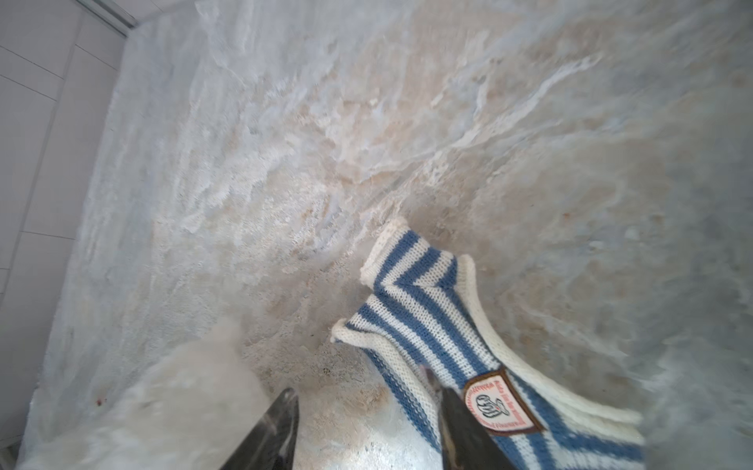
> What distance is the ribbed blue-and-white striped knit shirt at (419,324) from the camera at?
~16.7 cm
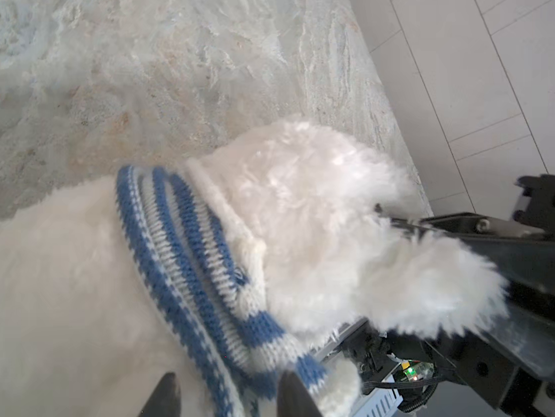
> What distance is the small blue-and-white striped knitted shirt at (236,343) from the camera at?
~11.5 cm
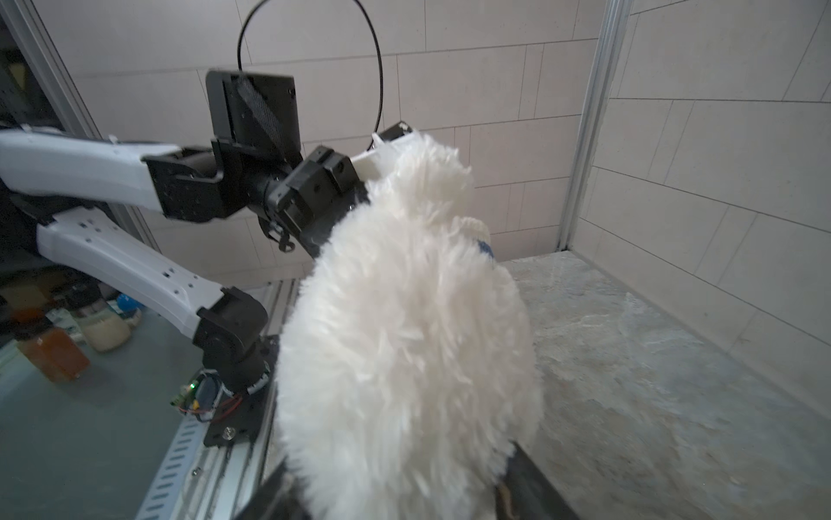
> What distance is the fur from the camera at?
~6.4 cm
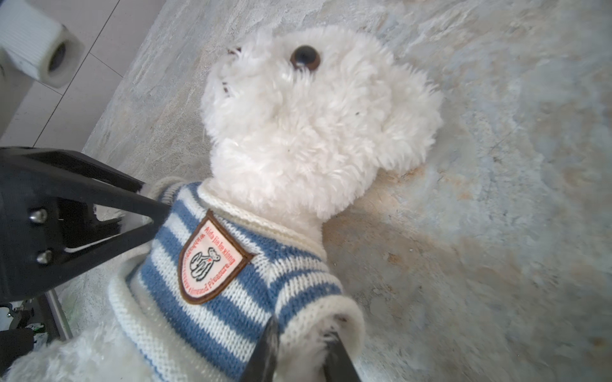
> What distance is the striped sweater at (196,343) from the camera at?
~9.8 cm
